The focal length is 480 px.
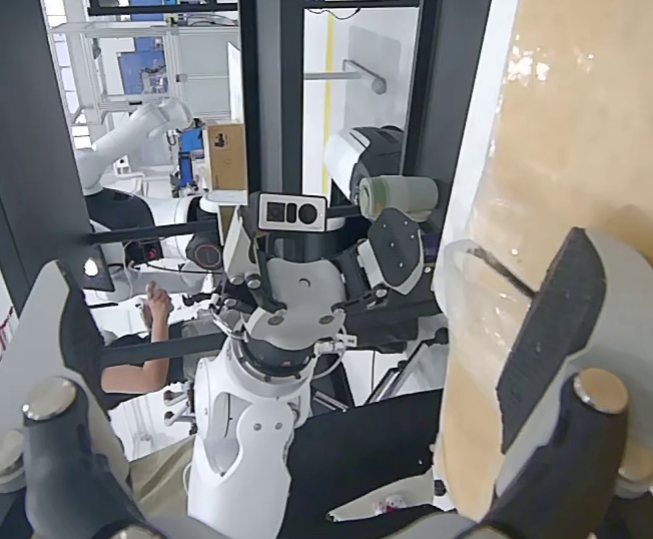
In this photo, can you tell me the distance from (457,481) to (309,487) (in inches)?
28.03

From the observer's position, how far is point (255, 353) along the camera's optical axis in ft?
1.291

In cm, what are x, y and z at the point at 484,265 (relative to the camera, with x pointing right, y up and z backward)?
(4.8, 0.0, -14.9)

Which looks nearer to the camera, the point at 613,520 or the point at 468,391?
the point at 613,520

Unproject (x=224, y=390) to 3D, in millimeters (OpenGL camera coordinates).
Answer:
(-87, -104, -425)

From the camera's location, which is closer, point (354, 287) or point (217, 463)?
point (354, 287)

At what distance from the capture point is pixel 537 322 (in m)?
0.088

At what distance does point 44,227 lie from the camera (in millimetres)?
626

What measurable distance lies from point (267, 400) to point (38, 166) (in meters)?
0.443

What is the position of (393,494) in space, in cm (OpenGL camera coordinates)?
(11.6, -40.5, -91.4)

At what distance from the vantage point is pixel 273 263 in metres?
0.353

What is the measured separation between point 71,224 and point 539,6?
0.770m

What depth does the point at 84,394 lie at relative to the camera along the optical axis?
8.4 cm

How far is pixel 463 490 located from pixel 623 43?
0.162 metres

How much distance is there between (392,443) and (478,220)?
31.64 inches

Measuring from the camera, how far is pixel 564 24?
0.101m

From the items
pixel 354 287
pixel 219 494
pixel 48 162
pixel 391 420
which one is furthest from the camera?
pixel 391 420

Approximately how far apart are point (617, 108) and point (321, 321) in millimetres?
289

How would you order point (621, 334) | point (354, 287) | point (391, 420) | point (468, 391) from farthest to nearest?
point (391, 420) > point (354, 287) > point (468, 391) > point (621, 334)

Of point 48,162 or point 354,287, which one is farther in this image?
point 48,162

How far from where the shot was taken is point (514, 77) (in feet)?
0.397

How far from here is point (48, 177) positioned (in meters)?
0.644

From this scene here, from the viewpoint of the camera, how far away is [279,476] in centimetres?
45.9
